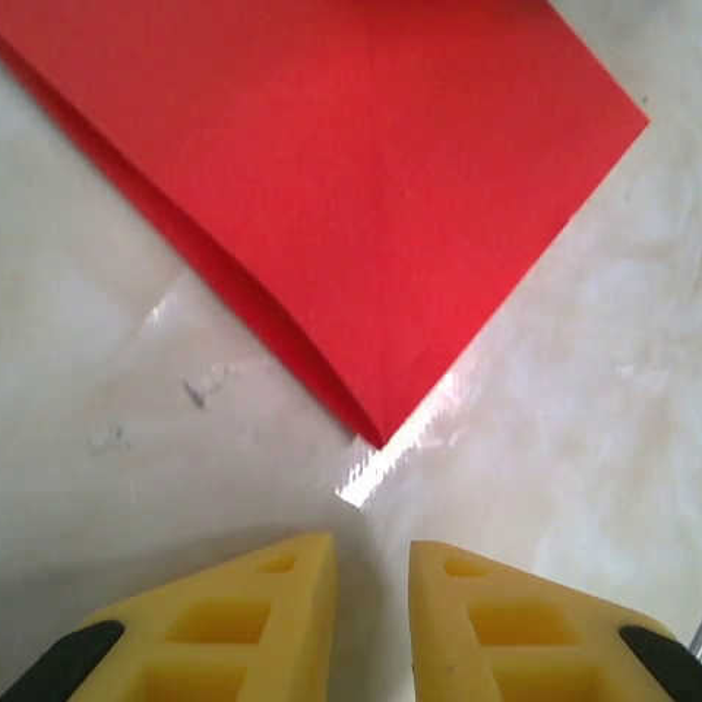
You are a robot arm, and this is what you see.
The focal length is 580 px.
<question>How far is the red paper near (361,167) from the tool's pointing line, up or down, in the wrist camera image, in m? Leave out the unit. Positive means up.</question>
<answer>+0.057</answer>
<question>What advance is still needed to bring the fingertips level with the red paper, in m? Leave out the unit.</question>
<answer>0.037</answer>
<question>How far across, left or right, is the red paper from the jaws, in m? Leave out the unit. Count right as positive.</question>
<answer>-0.002</answer>
